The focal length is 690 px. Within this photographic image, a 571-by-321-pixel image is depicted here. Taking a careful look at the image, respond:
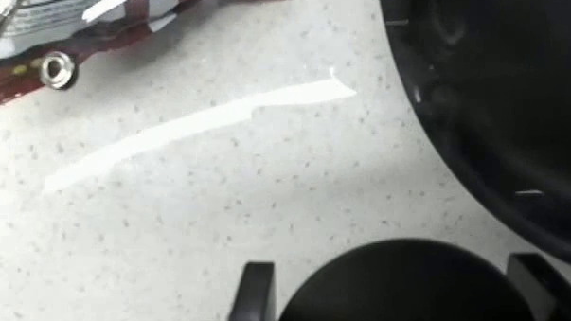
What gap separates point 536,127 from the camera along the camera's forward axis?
0.27 metres

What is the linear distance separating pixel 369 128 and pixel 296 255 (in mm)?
70

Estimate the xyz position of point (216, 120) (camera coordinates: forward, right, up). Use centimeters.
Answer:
(31.5, -3.1, 1.8)

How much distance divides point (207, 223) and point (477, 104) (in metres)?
0.14

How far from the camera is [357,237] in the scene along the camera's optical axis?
1.082ft

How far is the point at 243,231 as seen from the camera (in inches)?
12.92

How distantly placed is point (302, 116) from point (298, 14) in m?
0.04

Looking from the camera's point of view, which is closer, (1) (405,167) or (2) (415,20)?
(2) (415,20)

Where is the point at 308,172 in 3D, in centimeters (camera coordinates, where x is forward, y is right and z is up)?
(32.1, 1.0, -0.6)

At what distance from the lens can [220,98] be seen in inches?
12.28

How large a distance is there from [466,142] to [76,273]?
0.19 metres

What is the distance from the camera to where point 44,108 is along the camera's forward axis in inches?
12.28

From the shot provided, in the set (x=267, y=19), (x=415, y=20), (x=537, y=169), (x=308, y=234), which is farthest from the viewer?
(x=308, y=234)

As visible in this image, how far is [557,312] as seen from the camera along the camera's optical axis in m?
0.14

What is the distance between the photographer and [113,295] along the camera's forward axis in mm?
336

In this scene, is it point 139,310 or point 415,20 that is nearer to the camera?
point 415,20

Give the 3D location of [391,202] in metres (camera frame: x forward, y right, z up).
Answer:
(0.325, 0.050, -0.020)

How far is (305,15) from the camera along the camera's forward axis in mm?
304

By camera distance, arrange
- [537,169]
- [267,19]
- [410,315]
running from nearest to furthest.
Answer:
[410,315]
[537,169]
[267,19]

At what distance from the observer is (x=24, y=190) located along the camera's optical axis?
32.1cm

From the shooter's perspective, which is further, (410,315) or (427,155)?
(427,155)

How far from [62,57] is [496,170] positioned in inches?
6.58

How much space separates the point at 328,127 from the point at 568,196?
0.10 meters
